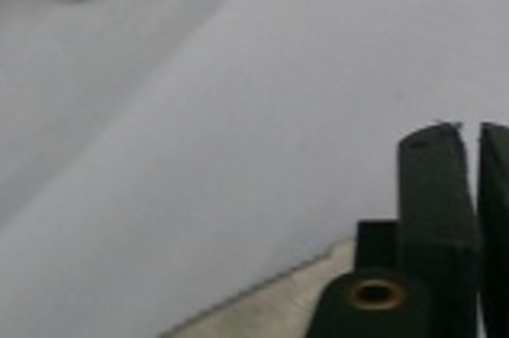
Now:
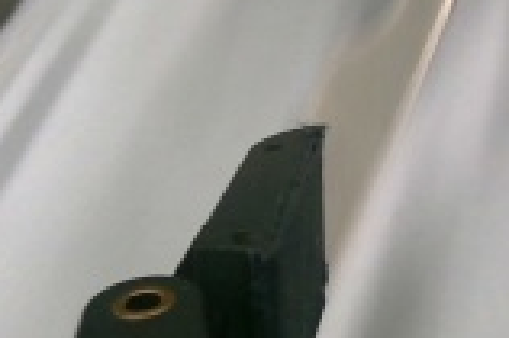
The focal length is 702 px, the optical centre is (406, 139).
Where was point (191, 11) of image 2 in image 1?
out of view
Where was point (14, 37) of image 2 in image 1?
out of view
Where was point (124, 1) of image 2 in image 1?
out of view
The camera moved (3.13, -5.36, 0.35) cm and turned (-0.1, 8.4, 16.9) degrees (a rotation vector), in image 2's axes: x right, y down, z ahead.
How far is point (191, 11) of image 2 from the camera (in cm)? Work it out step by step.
Match in image 1: out of view, so can't triangulate
Depth by eye ~ 24.2 cm
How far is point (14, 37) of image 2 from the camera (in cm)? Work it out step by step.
Match in image 1: out of view, so can't triangulate
Depth by eye ~ 23.2 cm
